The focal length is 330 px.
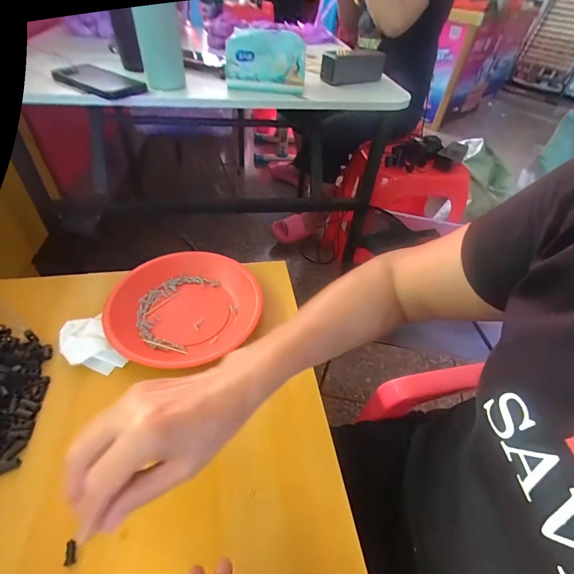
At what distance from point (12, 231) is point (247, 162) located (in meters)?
1.282

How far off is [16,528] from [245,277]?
0.340m

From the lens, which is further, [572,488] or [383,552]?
[383,552]

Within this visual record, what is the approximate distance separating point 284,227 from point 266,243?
0.205 m

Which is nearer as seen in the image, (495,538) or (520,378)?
(520,378)

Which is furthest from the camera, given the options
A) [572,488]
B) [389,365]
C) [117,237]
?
[117,237]

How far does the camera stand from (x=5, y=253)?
781 millimetres

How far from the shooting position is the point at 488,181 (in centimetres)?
138.9

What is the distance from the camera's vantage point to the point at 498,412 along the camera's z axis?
0.204m

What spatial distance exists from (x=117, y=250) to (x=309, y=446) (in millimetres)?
1264

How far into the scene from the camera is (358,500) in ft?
1.419

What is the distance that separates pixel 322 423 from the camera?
1.164ft

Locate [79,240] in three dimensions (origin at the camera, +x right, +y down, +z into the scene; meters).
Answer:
(-0.791, -0.177, 1.257)

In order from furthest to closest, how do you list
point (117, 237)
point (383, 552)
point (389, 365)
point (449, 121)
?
point (449, 121), point (117, 237), point (389, 365), point (383, 552)

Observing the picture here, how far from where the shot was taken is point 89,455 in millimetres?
216

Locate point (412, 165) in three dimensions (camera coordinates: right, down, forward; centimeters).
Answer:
(35.5, -34.2, 93.3)

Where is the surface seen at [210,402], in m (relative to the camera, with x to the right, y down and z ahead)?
(-0.056, 0.085, 0.243)

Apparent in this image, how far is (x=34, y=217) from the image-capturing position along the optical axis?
2.368 feet

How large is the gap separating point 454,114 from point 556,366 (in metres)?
2.523

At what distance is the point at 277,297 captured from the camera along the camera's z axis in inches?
19.83

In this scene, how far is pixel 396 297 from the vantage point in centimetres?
34.3

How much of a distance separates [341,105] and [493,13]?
2.011m

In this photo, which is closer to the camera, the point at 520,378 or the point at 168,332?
the point at 520,378
